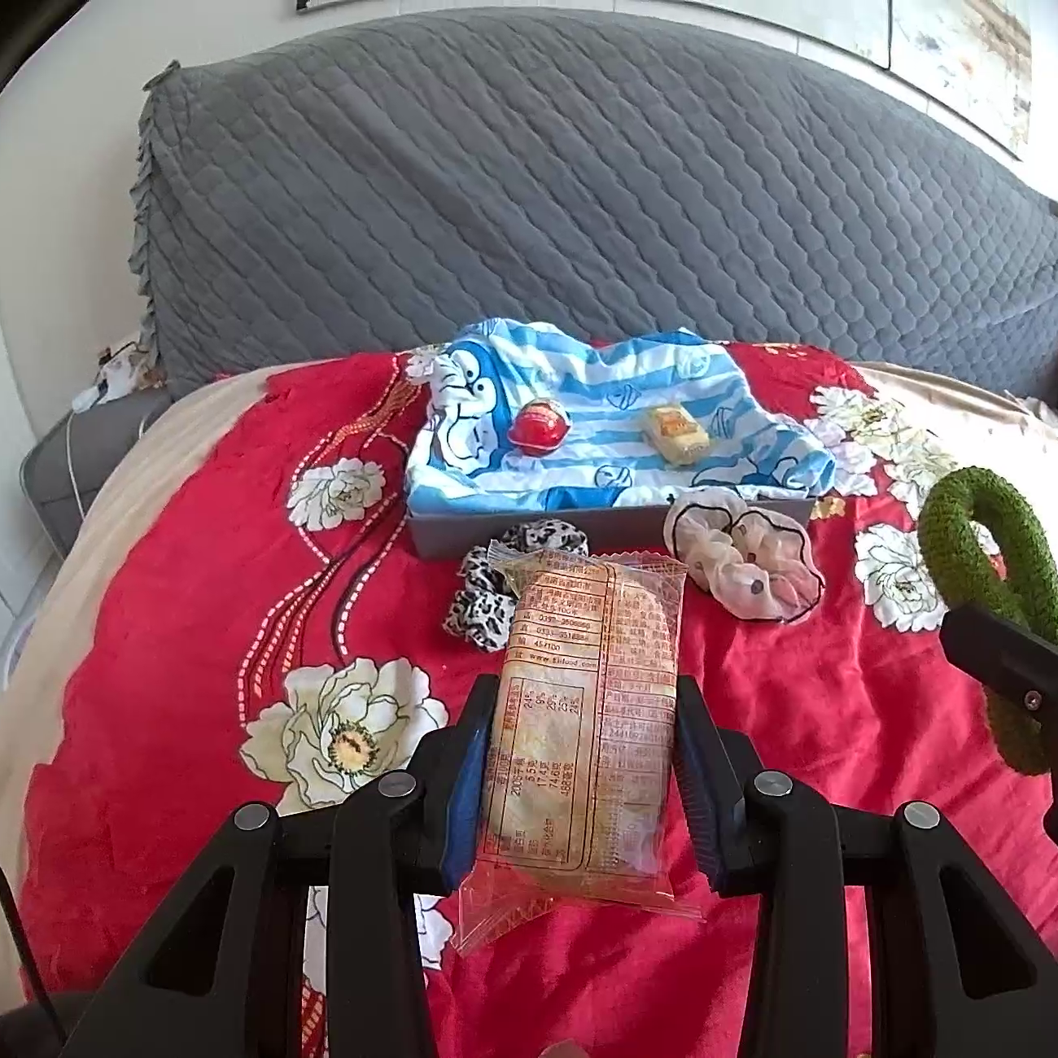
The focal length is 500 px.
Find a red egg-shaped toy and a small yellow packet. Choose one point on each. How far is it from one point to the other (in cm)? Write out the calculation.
Red egg-shaped toy: at (539, 424), depth ≈ 40.9 cm
Small yellow packet: at (680, 434), depth ≈ 42.2 cm
Difference in the image plane ≈ 12.0 cm
Depth difference = 42.2 − 40.9 = 1.3 cm
Distance = √(difference in the image plane² + depth difference²) = √(12.0² + 1.3²) = 12.1 cm
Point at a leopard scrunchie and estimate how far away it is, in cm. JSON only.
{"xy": [481, 587], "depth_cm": 30.2}
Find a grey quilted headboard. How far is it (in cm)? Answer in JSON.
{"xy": [598, 203], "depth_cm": 59.0}
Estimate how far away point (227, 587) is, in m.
0.29
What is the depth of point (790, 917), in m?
0.05
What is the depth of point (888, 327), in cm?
75.6
